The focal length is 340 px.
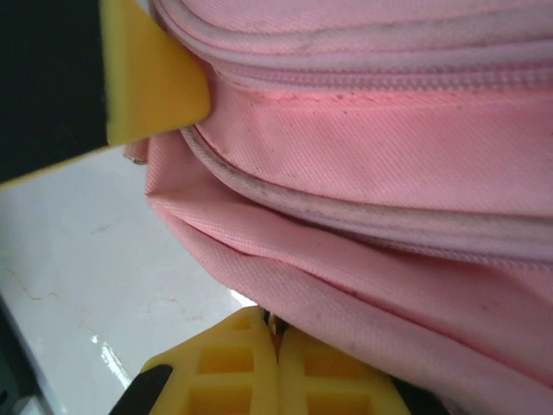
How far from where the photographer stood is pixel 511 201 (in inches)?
2.48

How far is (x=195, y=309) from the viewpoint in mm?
172

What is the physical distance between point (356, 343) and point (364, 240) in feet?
0.081

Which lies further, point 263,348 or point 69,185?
point 69,185

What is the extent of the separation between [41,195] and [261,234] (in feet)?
0.743

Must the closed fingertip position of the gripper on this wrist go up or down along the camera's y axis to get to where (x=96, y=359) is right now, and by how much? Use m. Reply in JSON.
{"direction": "down", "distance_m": 0.055}

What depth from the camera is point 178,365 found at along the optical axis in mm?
64

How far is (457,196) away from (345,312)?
32mm

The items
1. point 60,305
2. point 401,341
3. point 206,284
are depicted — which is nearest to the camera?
point 401,341

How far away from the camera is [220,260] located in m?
0.081

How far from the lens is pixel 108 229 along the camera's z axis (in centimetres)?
20.5

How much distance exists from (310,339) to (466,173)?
4.7cm

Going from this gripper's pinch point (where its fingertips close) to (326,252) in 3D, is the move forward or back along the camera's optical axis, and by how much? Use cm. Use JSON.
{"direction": "back", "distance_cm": 2.1}

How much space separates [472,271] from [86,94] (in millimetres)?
88

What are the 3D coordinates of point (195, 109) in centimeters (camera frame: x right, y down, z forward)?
(-2.2, -2.7, 9.3)

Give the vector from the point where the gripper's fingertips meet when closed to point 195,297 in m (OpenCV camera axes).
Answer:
(-0.042, 0.012, 0.079)

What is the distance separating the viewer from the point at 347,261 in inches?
2.80

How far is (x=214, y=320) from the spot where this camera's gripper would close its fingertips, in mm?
81

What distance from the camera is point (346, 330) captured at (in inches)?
2.50

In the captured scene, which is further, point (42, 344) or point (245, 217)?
point (42, 344)

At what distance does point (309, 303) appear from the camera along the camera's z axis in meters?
0.068

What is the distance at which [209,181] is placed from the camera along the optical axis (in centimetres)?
10.2

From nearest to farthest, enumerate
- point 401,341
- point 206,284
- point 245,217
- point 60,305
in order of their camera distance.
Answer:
point 401,341, point 245,217, point 206,284, point 60,305

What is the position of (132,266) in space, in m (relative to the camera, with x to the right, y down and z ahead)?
(-0.081, 0.034, 0.193)

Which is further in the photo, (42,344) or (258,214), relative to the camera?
(42,344)

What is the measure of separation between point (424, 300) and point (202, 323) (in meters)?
0.129

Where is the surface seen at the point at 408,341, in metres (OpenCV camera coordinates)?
(0.024, 0.024, 0.061)
